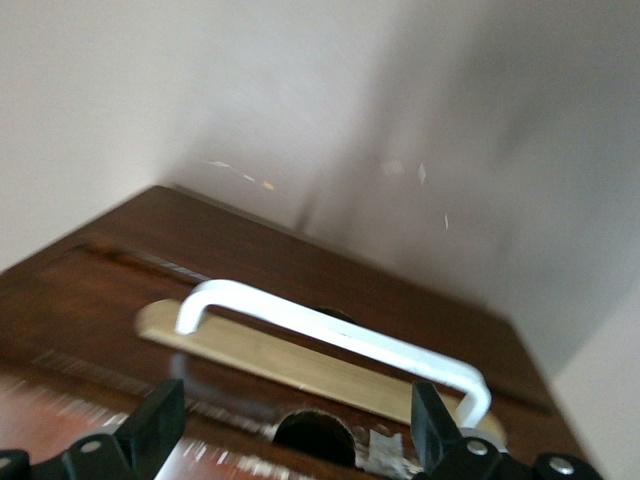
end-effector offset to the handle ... left by 3.3 cm, then up by 3.7 cm, then forward by 2.2 cm
